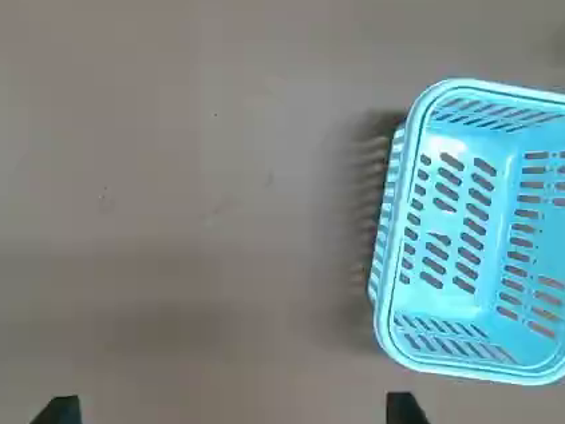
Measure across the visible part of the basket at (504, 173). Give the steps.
True size ≈ 27.2 cm
Edge pixels: (468, 376), (516, 87)
Apparent size = sqrt((516 - 468)^2 + (376 - 87)^2) = 293 px
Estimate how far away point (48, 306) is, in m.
0.617
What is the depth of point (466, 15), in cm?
61.2
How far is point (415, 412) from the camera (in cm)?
12.5
